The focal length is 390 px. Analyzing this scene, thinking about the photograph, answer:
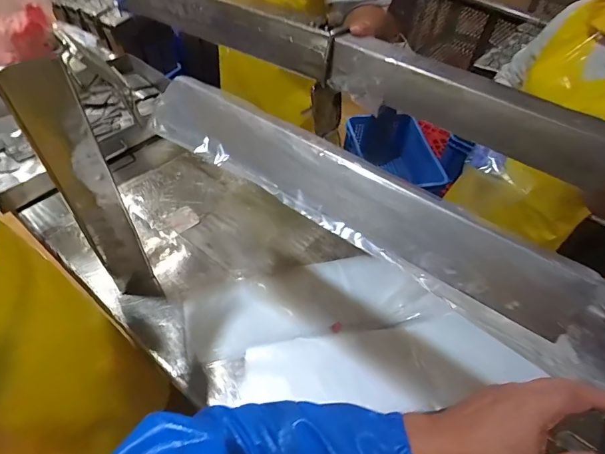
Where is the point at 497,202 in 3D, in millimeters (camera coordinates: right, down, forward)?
(492, -63, 1005)

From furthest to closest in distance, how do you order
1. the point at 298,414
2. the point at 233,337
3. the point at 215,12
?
the point at 233,337 > the point at 215,12 > the point at 298,414

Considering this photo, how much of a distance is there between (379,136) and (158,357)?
1463mm

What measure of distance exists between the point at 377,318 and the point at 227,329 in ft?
1.21

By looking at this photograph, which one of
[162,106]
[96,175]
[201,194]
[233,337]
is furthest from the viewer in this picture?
[201,194]

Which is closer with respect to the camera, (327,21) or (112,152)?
(327,21)

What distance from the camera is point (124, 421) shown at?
101.7 centimetres

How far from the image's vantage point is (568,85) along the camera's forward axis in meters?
0.84

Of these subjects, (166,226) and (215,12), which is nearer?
(215,12)

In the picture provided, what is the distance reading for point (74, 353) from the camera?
0.86 metres

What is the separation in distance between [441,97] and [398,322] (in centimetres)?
54.7

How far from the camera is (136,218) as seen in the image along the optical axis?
112.5cm

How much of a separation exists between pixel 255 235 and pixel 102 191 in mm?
505

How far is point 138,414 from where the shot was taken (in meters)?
1.04

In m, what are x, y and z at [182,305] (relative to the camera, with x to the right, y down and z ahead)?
(-0.299, 0.195, 0.966)

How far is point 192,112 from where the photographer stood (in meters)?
0.60

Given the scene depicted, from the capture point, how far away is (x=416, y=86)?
0.66 meters

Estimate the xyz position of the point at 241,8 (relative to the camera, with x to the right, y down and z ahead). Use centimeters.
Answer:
(-12.0, -42.4, 76.1)

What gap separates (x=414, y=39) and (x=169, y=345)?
8.184 ft

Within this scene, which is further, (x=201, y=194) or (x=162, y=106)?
(x=201, y=194)

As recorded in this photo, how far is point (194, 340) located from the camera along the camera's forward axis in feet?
3.02

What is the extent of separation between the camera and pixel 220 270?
1.04 metres

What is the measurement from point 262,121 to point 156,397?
88.9cm
